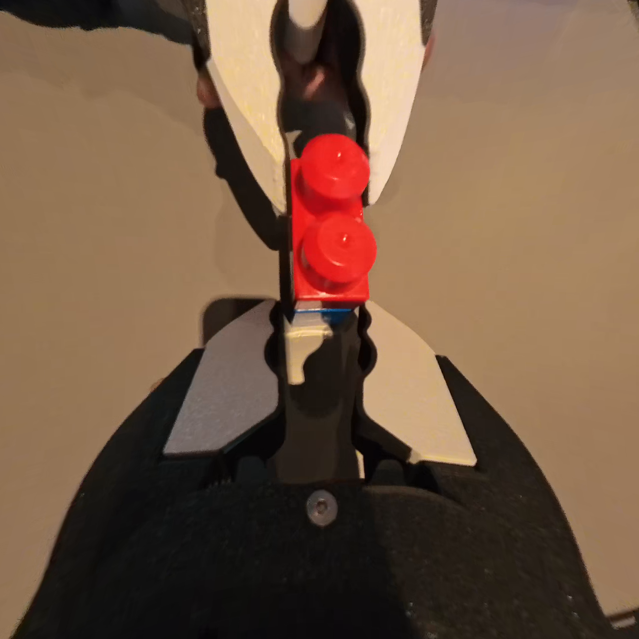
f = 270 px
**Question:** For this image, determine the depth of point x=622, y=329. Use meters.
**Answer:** 0.197 meters

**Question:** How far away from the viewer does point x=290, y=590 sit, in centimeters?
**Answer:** 4.1 centimeters

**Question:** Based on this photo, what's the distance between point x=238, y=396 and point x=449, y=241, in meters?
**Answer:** 0.183 meters

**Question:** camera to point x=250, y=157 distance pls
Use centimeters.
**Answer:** 10.7 centimeters

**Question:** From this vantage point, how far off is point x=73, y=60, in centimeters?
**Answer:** 18.2 centimeters

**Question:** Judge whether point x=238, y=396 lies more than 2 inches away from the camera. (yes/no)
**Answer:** Yes

